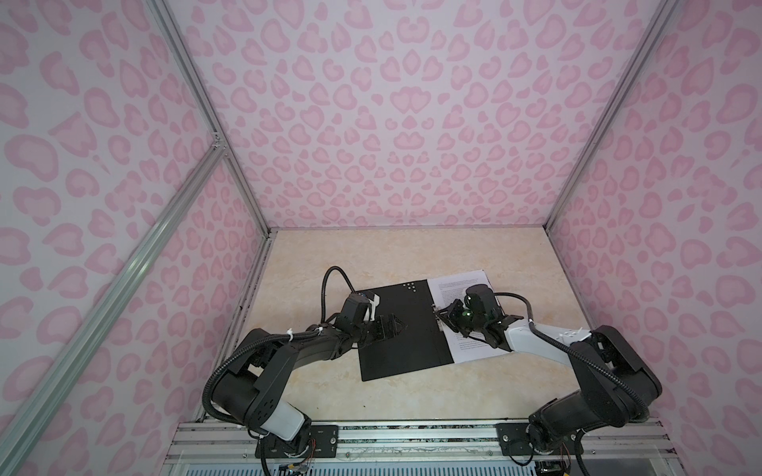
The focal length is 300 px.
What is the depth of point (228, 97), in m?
0.873
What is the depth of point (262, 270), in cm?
112.3
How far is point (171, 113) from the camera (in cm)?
74.8
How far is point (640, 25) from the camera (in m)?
0.751
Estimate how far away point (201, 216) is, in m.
0.884
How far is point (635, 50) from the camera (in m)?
0.785
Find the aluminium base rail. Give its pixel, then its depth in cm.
(197, 444), 76.3 cm
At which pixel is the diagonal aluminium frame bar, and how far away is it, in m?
(98, 310), 0.551 m
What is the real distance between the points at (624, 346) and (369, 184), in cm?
88.5
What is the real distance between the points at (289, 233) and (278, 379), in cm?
86.0
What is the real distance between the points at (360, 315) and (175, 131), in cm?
68.7
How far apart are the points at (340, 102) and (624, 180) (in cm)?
88.1
